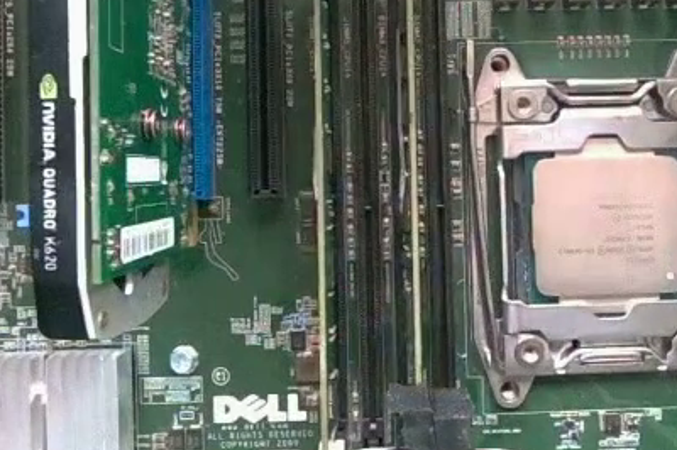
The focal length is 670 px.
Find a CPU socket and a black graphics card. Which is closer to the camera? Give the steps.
CPU socket: at (610, 225), depth ≈ 18.8 cm
Black graphics card: at (58, 115), depth ≈ 12.4 cm
Comparison: 12.4 < 18.8
Answer: black graphics card
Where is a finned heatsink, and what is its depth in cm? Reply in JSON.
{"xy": [43, 422], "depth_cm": 18.1}
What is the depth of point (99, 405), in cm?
18.0
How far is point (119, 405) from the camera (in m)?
0.182
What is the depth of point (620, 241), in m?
0.188
